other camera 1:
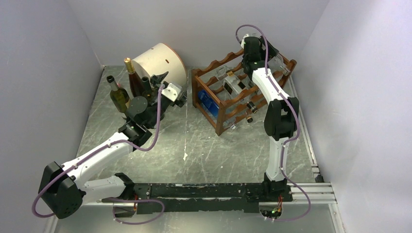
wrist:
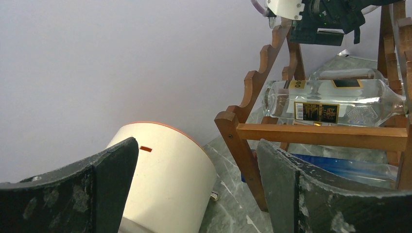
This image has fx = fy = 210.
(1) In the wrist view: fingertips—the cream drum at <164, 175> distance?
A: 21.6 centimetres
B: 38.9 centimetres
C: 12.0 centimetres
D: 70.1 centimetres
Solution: A: 21.6 centimetres
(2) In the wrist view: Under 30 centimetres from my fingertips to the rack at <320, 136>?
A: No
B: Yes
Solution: B: Yes
